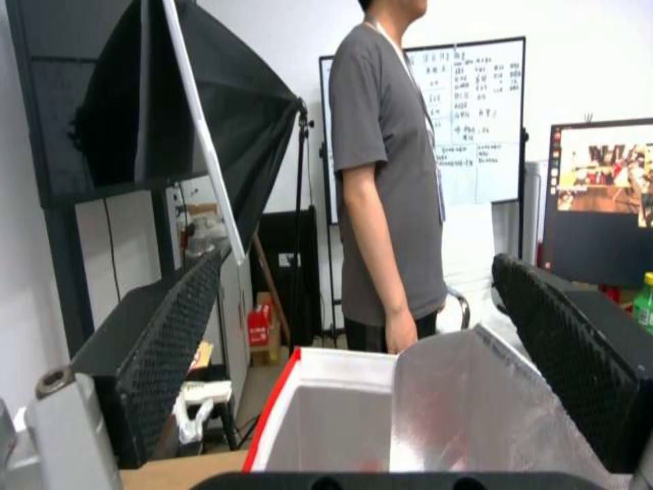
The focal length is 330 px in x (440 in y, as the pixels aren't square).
### Which of the point at (x=22, y=32) and the point at (x=25, y=298) is the camera farther from? Answer in JSON.
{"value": "point at (x=25, y=298)"}

### What's the depth of the point at (x=220, y=128) in this frame? Use centimetres. A rough figure will do. Answer in JSON.
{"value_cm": 107}

### ok so the point at (x=460, y=99) and the point at (x=224, y=174), which one is further away from the camera in this shot
Answer in JSON.
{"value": "point at (x=460, y=99)"}

### what depth is the point at (x=568, y=45) at
Use centimetres. A rough figure will do. Answer in JSON.
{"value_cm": 235}

### Give the depth of the point at (x=464, y=284) relative to the camera. Use centimetres. A rough figure will do. Answer in JSON.
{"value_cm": 181}

